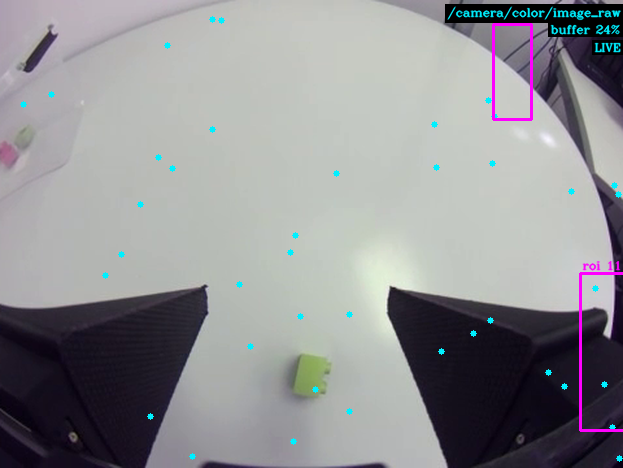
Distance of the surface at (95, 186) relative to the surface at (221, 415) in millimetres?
Approximately 301 millimeters.
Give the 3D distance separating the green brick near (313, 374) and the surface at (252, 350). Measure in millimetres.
The distance is about 62 millimeters.
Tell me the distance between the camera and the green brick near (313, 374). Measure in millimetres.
Roughly 197 millimeters from the viewpoint.
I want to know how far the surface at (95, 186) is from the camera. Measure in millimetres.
Looks like 295 millimeters.
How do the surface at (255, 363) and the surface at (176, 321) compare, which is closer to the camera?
The surface at (176, 321) is nearer.
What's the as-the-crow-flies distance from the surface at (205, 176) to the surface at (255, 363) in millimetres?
The distance is about 197 millimeters.
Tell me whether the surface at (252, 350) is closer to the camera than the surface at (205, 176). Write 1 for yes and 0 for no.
1
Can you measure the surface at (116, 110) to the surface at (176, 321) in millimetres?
I'd say 429 millimeters.
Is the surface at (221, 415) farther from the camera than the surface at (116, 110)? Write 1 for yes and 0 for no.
0
